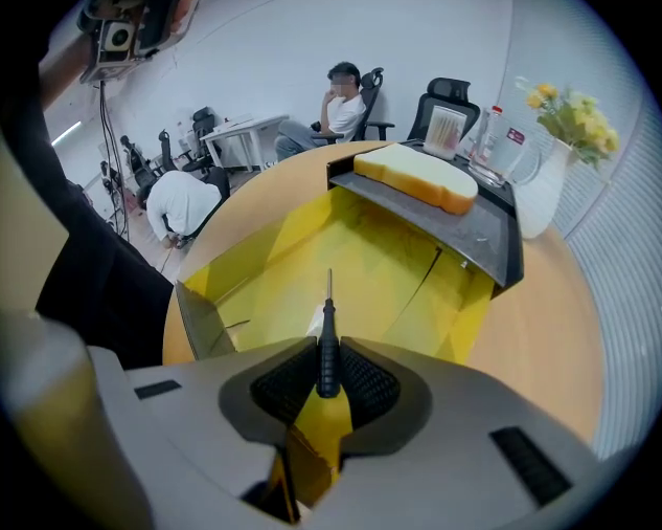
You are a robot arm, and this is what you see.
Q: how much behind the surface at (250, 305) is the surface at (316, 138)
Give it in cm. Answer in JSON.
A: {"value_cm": 84.3}
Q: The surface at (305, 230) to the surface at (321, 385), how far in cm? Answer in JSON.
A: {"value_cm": 15.8}
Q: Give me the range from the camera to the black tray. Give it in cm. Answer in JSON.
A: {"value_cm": 11.6}
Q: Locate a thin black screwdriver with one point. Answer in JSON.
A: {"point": [328, 337]}
